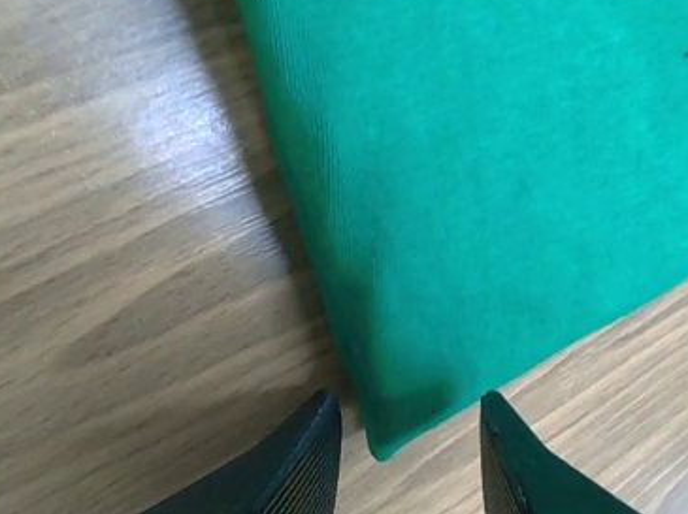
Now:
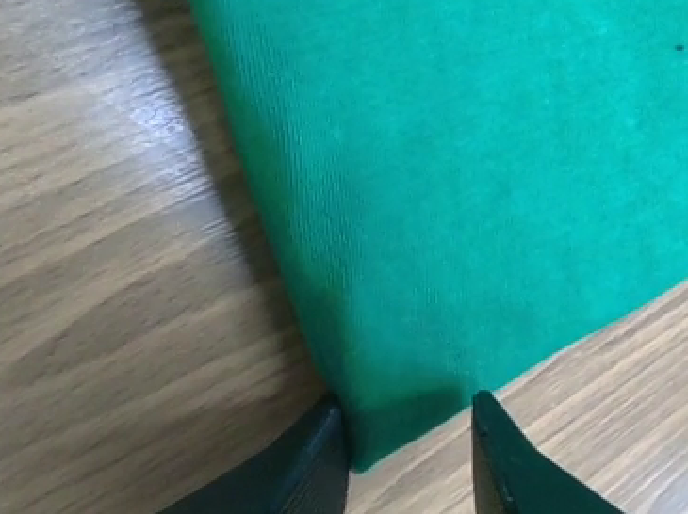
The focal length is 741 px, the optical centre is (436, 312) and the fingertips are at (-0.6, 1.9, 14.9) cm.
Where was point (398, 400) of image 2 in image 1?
[421, 388]
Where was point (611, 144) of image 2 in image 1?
[625, 145]
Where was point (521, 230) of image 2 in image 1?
[539, 226]
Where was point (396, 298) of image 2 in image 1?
[422, 288]
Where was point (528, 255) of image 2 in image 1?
[545, 249]
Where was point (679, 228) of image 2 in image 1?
out of view
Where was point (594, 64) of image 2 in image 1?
[609, 70]
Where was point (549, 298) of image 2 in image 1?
[564, 292]
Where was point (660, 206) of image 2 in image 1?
[671, 204]
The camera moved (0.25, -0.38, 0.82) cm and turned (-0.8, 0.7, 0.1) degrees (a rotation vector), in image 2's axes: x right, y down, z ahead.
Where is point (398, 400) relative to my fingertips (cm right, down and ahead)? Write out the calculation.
Match in image 1: (421, 388)
Lens distortion: small
With the camera's turn undone = (421, 388) rotated by (0.8, -0.7, -0.1) degrees = (412, 378)
Parallax in y = 378 - 400 = -22 px
Pixels from centre = 378 - 312 = 66 px
Depth = (focal length · move down - pixels from centre · move ahead) / parallax = (741 · (-0.38) - 66 · 0.82) / (-22) = (-281.58 - 54.12) / (-22) = -335.7 / (-22) = 15.3 cm
Right of the camera = (x - centre x) · depth / focal length = (398 - 436) · 15.3 / 741 = -0.8 cm
Down from the camera = (y - centre y) · depth / focal length = (400 - 312) · 15.3 / 741 = 1.8 cm
From the fingertips = (right, down, depth) - fingertips = (-0.8, 1.8, 15.3) - (-0.6, 1.9, 14.9) = (-0.2, -0.1, 0.4) cm
Between the fingers? yes
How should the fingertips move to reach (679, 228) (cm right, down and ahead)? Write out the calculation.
Match in image 1: out of view, so can't triangulate
Depth ≈ 18.4 cm
Right of the camera = (x - centre x) · depth / focal length = (679 - 436) · 18.4 / 741 = 6.0 cm
Down from the camera = (y - centre y) · depth / focal length = (228 - 312) · 18.4 / 741 = -2.1 cm
From the fingertips = (right, down, depth) - fingertips = (6.0, -2.1, 18.4) - (-0.6, 1.9, 14.9) = (6.6, -4.0, 3.5) cm
Between the fingers? no
